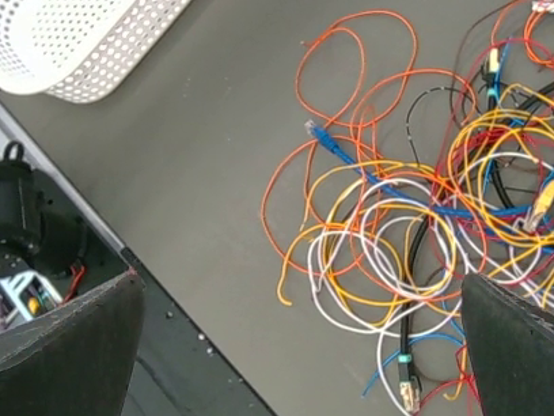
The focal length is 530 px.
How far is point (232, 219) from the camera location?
0.516m

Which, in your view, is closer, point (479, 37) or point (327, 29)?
point (479, 37)

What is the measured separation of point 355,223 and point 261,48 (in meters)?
0.215

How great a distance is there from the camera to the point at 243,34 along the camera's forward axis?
565 mm

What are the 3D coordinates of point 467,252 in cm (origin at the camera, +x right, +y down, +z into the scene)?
(15.9, 3.7, 43.1)

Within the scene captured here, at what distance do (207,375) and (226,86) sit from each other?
286 millimetres

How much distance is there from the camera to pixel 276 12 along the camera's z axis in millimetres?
557

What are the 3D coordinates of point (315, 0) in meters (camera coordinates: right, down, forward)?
(0.040, -0.212, 0.545)

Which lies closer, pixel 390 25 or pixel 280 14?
pixel 390 25

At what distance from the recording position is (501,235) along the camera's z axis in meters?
0.407

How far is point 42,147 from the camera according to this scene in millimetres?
621

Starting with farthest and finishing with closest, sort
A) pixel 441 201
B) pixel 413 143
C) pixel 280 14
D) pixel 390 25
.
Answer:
pixel 280 14, pixel 390 25, pixel 413 143, pixel 441 201

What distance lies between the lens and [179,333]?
0.504 metres

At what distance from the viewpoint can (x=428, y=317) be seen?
1.411 feet

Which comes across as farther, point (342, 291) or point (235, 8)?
point (235, 8)

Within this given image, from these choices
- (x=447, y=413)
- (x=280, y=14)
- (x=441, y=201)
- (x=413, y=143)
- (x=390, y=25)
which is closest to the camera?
(x=447, y=413)

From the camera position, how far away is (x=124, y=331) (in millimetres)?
135

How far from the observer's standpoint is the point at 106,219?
0.568 meters

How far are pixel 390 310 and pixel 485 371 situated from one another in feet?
1.058

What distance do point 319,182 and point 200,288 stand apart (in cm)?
15.1

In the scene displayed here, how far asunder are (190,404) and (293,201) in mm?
205

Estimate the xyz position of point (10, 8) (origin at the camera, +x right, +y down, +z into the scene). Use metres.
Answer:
(-0.321, -0.240, 0.664)

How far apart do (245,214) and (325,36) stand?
0.637 feet
